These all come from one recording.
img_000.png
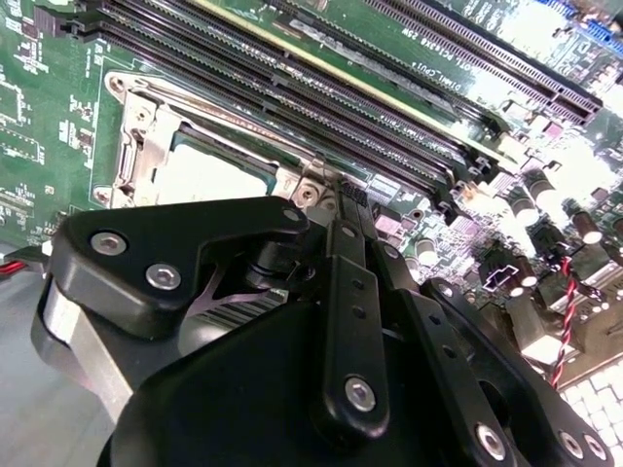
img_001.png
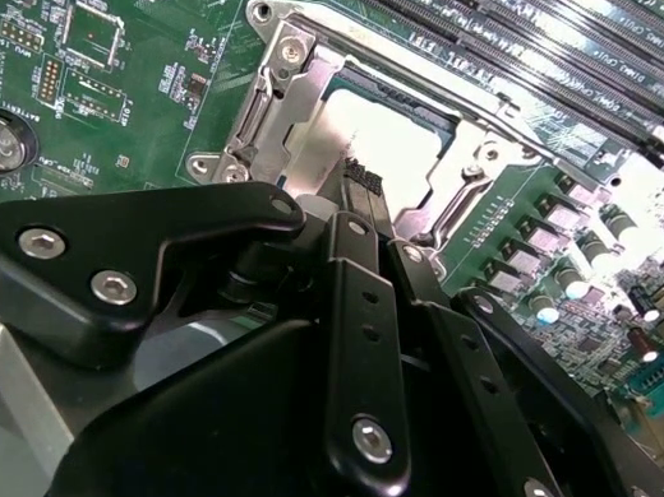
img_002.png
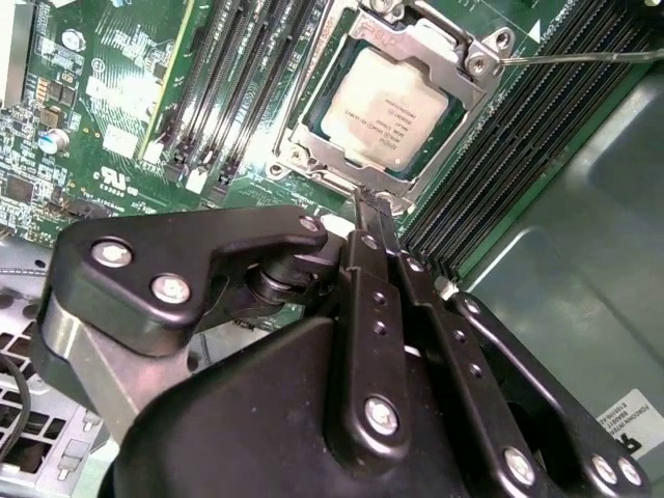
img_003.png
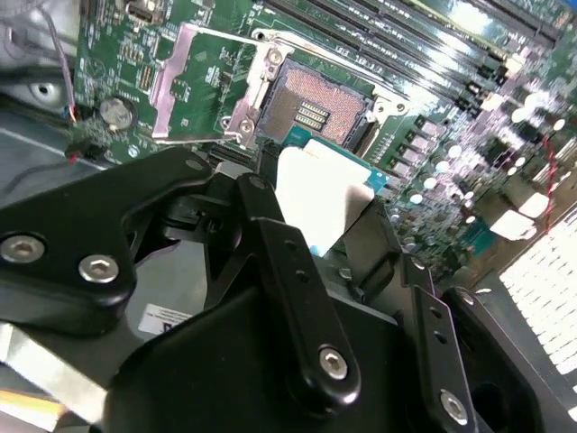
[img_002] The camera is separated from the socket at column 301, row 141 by 0.175 m.
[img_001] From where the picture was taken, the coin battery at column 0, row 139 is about 0.164 m away.
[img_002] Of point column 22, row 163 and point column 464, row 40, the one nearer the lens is point column 464, row 40.
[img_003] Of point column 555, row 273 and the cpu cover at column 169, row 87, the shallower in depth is the cpu cover at column 169, row 87.
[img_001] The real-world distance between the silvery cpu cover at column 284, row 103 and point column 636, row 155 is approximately 0.114 m.
